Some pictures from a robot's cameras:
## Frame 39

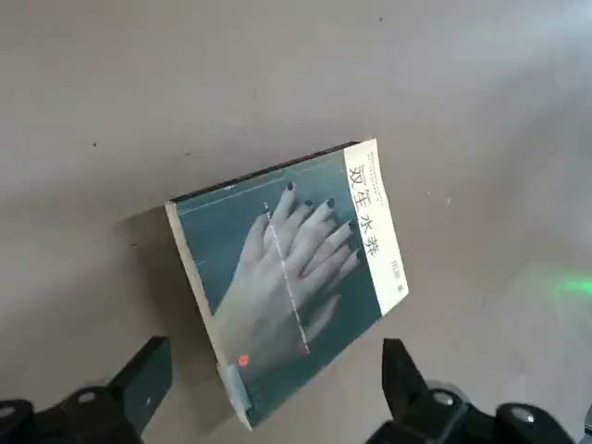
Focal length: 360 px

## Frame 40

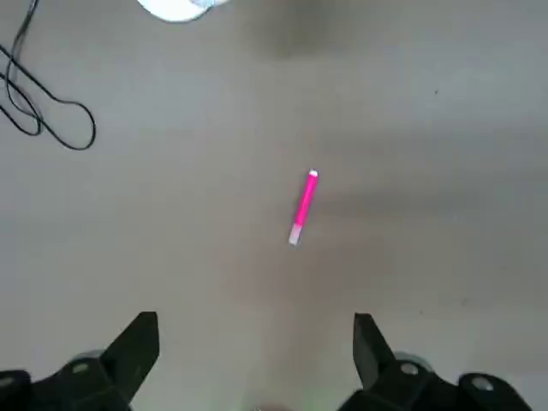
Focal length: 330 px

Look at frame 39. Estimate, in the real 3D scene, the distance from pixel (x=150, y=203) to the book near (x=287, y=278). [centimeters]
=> They're about 11.0 cm apart.
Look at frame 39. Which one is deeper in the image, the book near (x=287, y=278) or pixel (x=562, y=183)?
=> Pixel (x=562, y=183) is further away.
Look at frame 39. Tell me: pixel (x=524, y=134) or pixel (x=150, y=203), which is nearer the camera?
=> pixel (x=150, y=203)
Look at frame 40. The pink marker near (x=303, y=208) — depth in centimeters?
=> It's 57.2 cm away.
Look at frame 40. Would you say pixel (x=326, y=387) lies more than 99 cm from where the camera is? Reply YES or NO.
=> NO
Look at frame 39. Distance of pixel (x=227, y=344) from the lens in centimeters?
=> 23.1 cm from the camera.
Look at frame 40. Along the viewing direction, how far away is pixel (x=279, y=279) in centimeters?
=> Approximately 61.6 cm.
